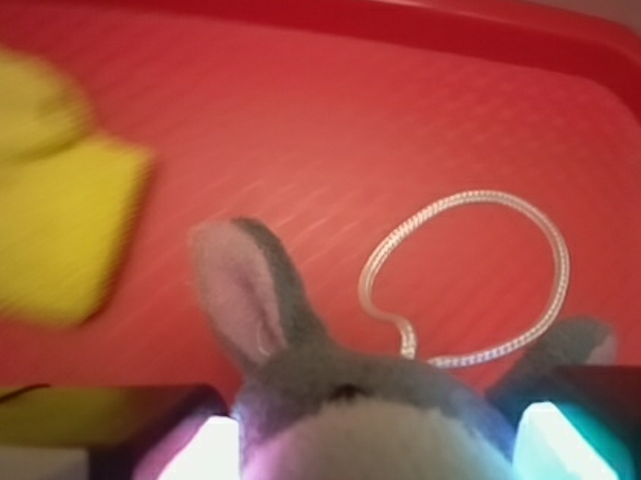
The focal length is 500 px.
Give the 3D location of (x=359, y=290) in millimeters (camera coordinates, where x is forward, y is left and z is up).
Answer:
(199, -15, -20)

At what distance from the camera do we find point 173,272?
191mm

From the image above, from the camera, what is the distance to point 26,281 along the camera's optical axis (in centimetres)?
17.6

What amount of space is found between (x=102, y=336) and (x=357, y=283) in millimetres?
97

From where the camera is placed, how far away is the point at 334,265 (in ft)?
0.651

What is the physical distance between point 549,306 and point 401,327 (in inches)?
2.63

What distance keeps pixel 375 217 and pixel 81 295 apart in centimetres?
11.2

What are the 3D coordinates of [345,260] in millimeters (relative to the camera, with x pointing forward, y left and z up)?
(199, -10, -8)

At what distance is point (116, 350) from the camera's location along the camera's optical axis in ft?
0.609

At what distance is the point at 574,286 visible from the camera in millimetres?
211

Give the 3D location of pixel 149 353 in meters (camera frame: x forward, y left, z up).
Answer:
(0.187, 0.063, -0.041)

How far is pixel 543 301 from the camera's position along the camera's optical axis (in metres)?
0.208

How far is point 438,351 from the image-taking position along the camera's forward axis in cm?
20.0

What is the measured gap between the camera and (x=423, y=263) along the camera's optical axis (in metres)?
0.203

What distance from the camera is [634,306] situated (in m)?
0.213
